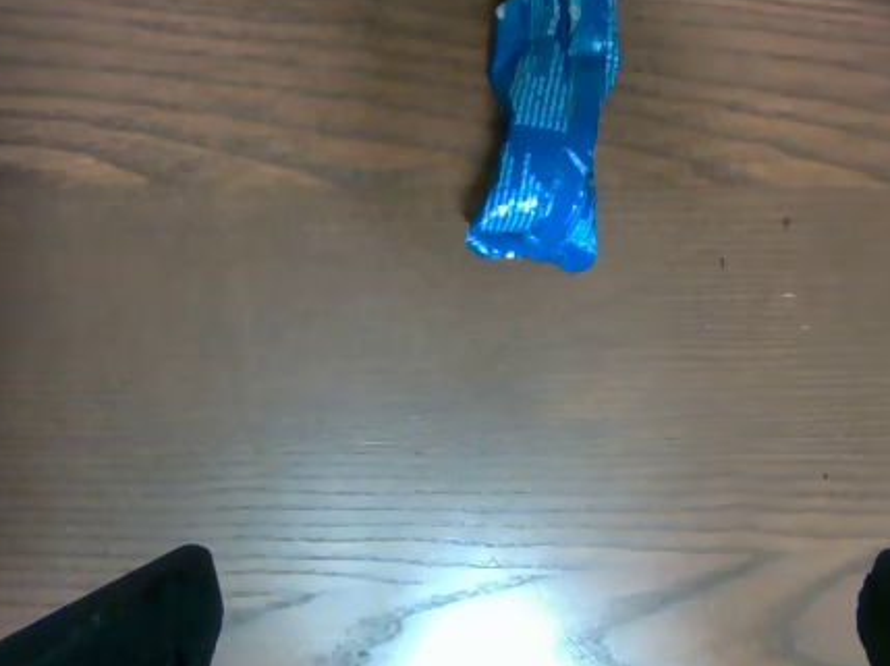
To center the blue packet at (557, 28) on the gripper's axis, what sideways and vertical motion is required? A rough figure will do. Shift 1 cm right and 7 cm up.
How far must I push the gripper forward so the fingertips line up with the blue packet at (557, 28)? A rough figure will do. Close to 24 cm.
